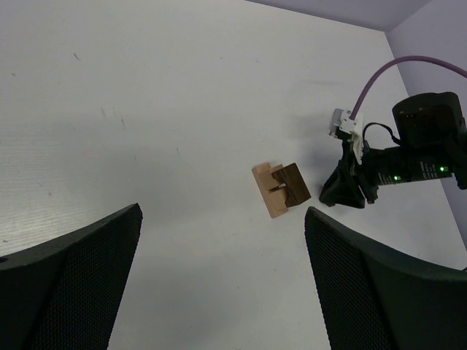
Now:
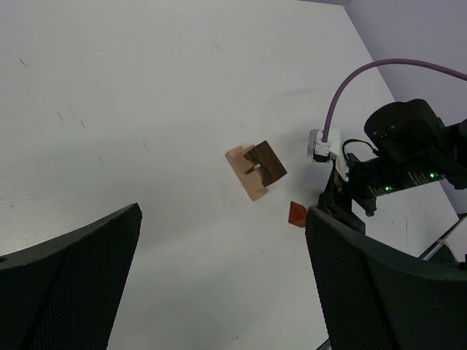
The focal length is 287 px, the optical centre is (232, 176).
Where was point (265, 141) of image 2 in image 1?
[294, 164]
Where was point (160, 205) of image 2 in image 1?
[185, 211]
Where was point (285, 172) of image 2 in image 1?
[309, 196]
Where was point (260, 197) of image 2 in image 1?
[280, 216]
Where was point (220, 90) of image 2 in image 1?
[255, 104]
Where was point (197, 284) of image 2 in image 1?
[209, 293]
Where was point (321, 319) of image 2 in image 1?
[322, 344]
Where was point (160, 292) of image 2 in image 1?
[173, 295]
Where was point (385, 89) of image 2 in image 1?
hidden
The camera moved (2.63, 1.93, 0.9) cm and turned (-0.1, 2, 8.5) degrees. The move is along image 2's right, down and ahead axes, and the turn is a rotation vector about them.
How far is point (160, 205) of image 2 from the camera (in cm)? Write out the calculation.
Same point in image 1: (185, 211)
Lens distortion: small
Without the rotation = (185, 211) rotated by (0.1, -2, -8.5) degrees = (180, 218)
Parallax in x = 180 - 160 = 20 px
Pixels from centre = 180 - 232 = -52 px
Depth = (focal length * move right - pixels from centre * move ahead) / parallax = (287 * 2.63 - (-52) * 0.9) / 20 = (754.81 - (-46.8)) / 20 = 801.61 / 20 = 40.1 cm
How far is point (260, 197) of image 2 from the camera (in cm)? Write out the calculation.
Same point in image 1: (280, 216)
Lens distortion: small
Without the rotation = (280, 216) rotated by (0.1, -2, -8.5) degrees = (275, 209)
Parallax in x = 275 - 260 = 15 px
Pixels from centre = 275 - 232 = 43 px
Depth = (focal length * move right - pixels from centre * move ahead) / parallax = (287 * 2.63 - 43 * 0.9) / 15 = (754.81 - 38.7) / 15 = 716.11 / 15 = 47.7 cm
